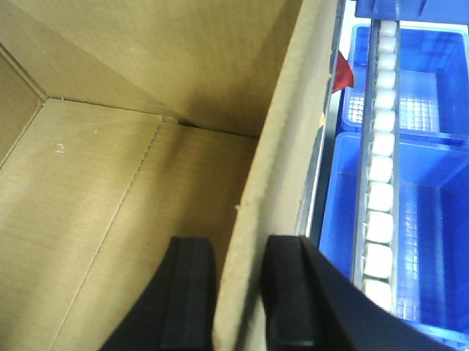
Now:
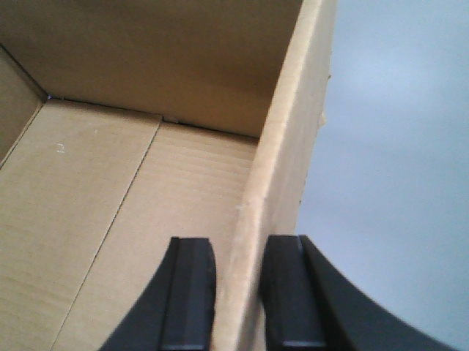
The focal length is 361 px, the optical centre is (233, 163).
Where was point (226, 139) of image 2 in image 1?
[225, 139]
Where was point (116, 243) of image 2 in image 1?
[115, 242]
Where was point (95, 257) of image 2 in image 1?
[95, 256]
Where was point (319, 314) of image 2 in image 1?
on the gripper
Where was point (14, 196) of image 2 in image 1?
[14, 195]
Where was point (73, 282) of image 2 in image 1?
[73, 281]
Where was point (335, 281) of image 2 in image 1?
on the gripper
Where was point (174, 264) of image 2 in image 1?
on the gripper
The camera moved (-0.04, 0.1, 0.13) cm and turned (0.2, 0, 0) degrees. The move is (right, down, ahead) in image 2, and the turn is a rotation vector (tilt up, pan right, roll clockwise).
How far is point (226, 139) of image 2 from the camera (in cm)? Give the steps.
In image 1: (225, 139)
Lens distortion: small
Corrected for the turn = (225, 139) rotated by (-0.2, 0, 0) degrees = (225, 140)
Shift in x = 225 - 226 = -1 px, too small to triangulate
Depth ~ 34.7 cm
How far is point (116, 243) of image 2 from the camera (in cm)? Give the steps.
In image 1: (115, 242)
Lens distortion: small
Corrected for the turn = (115, 242) rotated by (-0.2, 0, 0) degrees = (115, 243)
Shift in x = 115 - 116 = -1 px, too small to triangulate
Depth ~ 31.0 cm
